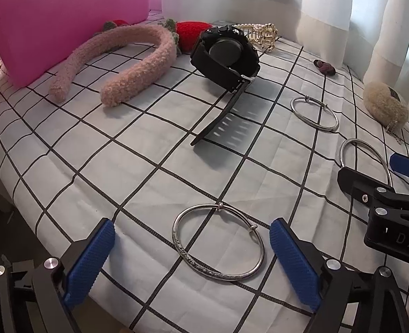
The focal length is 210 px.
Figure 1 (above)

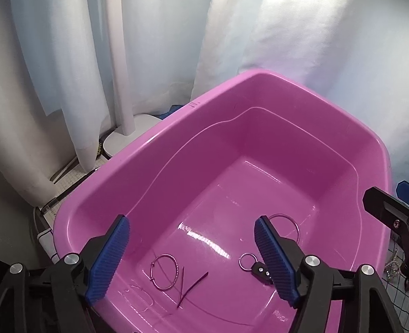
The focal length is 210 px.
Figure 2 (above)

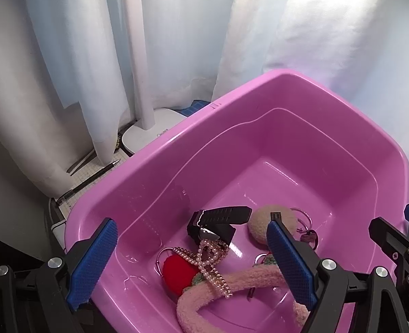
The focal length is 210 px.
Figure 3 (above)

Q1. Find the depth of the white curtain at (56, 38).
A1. 176 mm

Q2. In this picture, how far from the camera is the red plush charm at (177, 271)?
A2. 247 mm

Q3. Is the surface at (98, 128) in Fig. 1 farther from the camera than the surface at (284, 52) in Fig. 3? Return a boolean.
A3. false

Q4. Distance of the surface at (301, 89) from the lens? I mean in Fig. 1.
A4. 209 mm

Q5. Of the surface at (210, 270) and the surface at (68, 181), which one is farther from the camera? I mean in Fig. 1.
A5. the surface at (68, 181)

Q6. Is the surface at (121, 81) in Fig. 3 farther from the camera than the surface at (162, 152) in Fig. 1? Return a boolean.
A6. true

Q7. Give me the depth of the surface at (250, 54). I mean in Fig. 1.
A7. 186 mm

